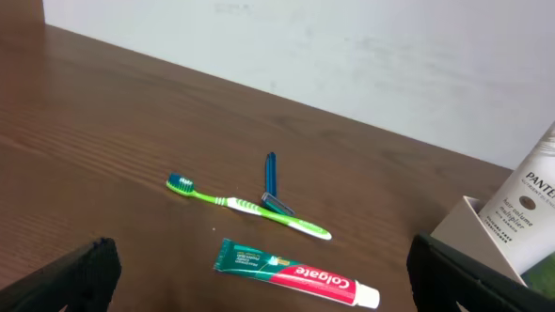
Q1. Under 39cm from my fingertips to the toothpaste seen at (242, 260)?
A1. yes

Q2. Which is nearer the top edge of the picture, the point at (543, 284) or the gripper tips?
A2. the gripper tips

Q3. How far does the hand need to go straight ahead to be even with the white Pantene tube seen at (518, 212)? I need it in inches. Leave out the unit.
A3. 4.9

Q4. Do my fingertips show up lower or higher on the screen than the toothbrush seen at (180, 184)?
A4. lower

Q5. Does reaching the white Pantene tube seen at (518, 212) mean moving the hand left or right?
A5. right

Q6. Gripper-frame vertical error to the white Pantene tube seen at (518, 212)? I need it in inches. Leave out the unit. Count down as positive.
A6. 3.3

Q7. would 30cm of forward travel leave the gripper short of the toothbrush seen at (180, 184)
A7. no

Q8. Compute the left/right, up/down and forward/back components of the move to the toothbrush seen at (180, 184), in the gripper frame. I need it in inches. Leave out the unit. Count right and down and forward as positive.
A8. -3.2, 4.4, 8.1

